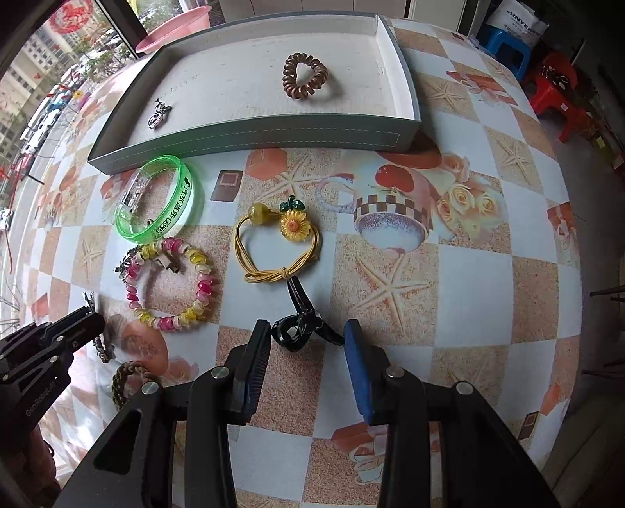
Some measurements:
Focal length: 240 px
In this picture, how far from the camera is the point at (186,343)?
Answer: It's about 139 mm away.
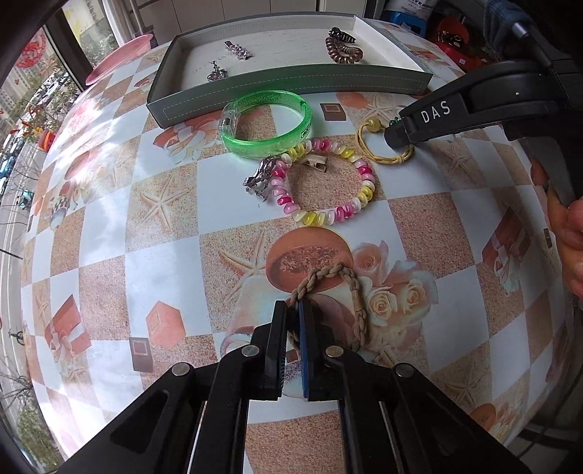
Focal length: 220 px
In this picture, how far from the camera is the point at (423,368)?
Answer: It's about 117 mm away.
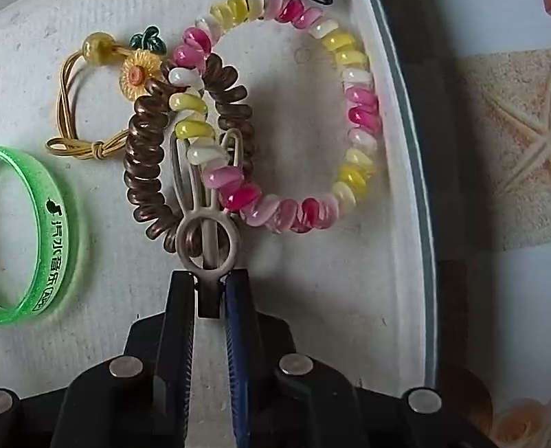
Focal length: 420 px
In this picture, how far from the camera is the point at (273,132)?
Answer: It's about 130 mm away.
